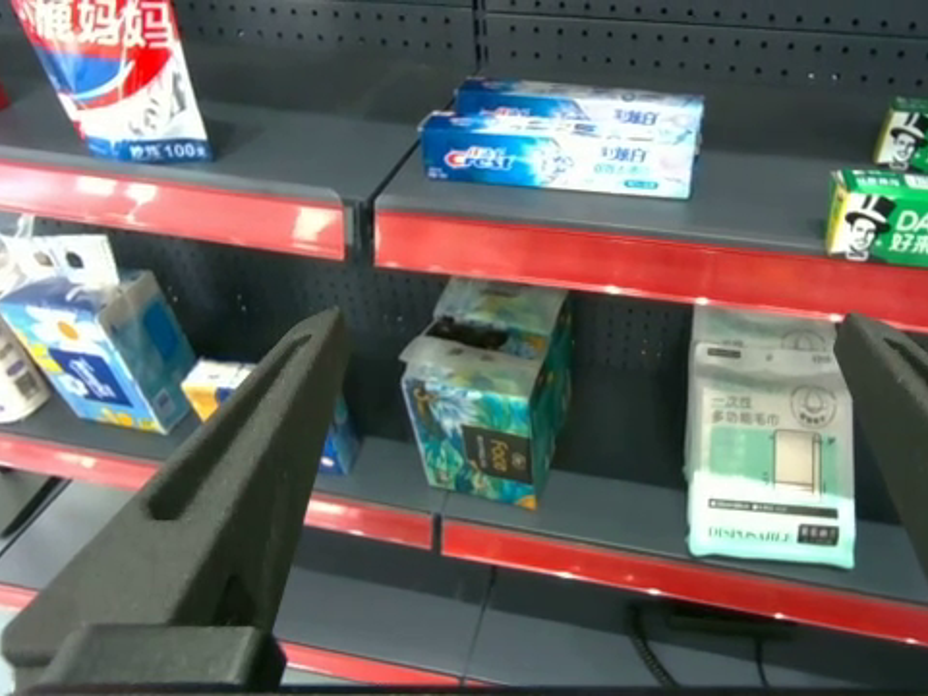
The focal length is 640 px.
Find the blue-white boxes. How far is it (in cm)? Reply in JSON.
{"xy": [559, 142], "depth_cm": 44.6}
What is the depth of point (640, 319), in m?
0.84
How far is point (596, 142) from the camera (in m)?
0.44
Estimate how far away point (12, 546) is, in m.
1.07
